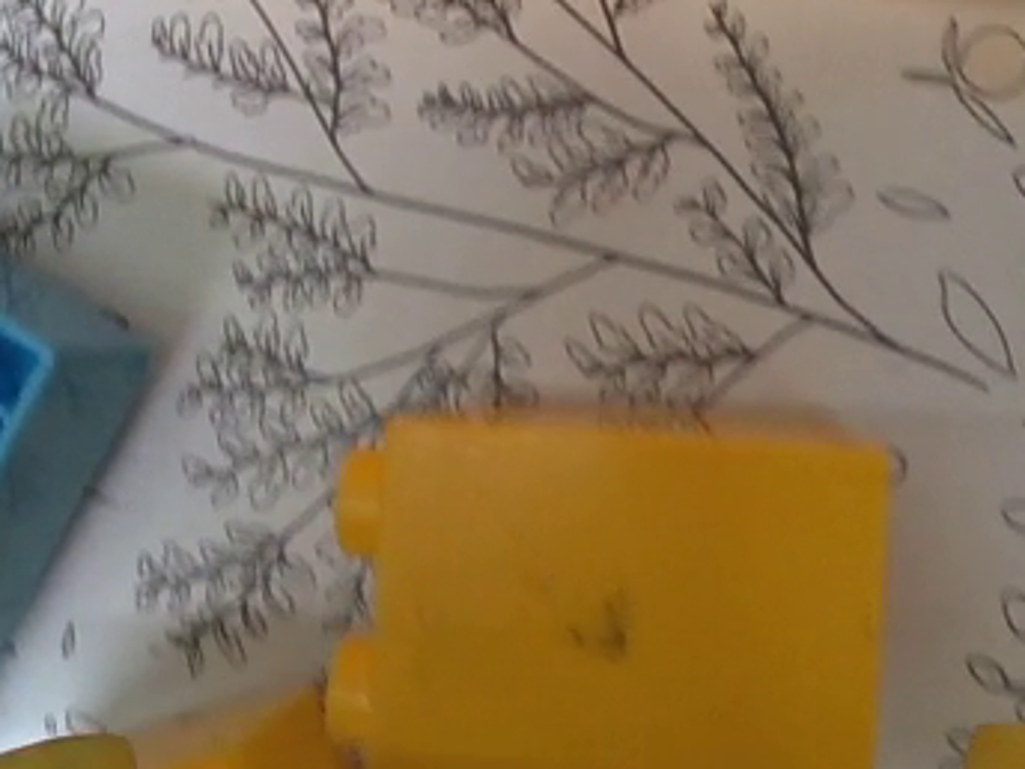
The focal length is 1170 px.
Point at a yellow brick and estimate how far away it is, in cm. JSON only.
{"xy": [606, 627], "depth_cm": 8.7}
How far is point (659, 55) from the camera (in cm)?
11.8
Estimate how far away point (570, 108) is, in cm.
12.0
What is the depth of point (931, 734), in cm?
11.4
